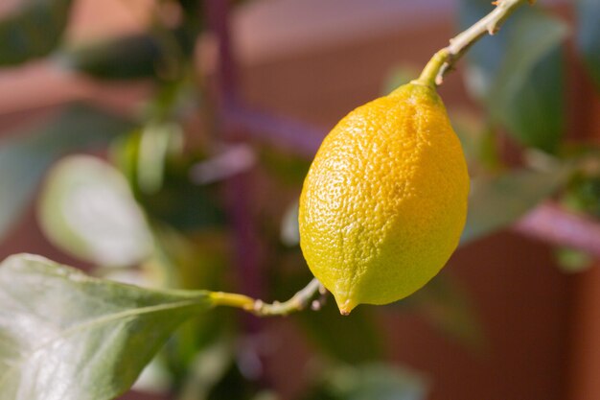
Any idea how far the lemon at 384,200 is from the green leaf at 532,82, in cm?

22.5

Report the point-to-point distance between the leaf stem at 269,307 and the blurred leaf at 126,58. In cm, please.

35.6

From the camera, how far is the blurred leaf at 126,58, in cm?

69.6

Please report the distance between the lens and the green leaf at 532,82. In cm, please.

53.3

